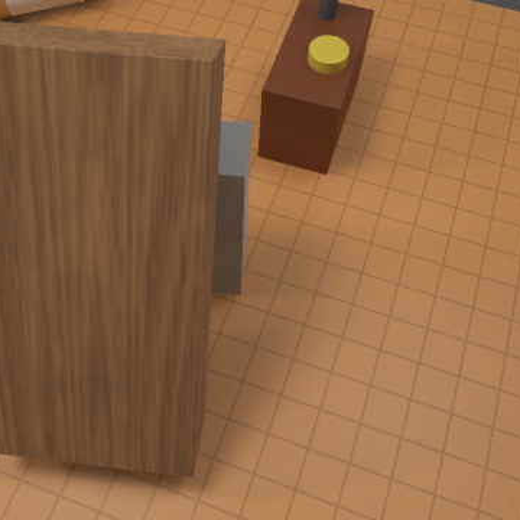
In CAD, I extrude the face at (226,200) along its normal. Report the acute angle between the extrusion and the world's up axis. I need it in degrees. About 90 degrees.
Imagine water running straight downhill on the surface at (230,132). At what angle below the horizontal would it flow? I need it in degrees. About 0 degrees.
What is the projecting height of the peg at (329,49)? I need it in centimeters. About 0.8 cm.
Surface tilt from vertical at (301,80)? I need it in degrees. About 90 degrees.
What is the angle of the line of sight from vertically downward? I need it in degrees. About 29 degrees.
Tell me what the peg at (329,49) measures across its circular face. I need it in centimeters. About 2.5 cm.
